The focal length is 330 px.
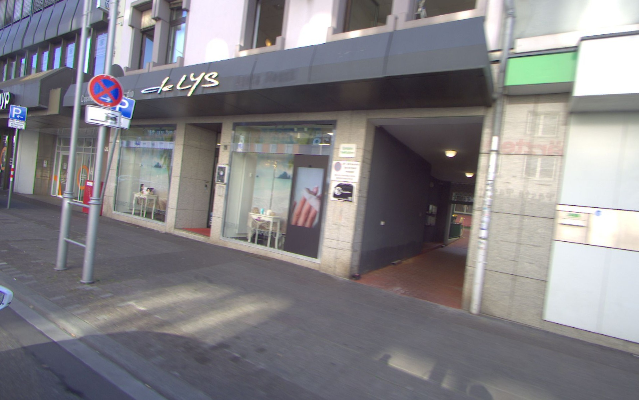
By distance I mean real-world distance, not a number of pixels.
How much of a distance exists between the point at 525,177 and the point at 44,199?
1838cm

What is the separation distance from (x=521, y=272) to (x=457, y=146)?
145 inches

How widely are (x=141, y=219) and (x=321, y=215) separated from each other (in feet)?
20.7

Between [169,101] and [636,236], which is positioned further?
[169,101]

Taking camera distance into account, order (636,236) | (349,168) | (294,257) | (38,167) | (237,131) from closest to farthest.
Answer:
(636,236) → (349,168) → (294,257) → (237,131) → (38,167)

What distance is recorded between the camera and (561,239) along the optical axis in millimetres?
4595

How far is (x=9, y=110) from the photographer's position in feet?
38.6

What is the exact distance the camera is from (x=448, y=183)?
15570 millimetres

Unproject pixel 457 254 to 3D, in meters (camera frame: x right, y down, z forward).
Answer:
(5.35, 1.70, 12.85)

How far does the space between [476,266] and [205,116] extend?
23.5 feet

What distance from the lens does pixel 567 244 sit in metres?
4.59

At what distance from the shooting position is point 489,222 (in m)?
5.08

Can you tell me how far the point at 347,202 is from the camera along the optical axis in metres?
6.33

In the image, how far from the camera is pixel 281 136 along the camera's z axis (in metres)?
7.98

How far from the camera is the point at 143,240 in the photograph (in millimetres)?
7917

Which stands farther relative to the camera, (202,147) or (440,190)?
(440,190)

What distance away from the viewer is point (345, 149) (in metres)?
6.39

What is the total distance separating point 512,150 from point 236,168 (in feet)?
19.8

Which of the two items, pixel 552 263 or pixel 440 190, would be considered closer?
pixel 552 263

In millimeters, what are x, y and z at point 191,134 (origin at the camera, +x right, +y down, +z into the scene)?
(-3629, -2010, 9214)

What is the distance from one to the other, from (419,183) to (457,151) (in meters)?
1.88

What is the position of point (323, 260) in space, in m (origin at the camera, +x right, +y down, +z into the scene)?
(0.06, 0.98, 6.53)

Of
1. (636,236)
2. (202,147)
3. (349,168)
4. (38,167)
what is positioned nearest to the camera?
(636,236)
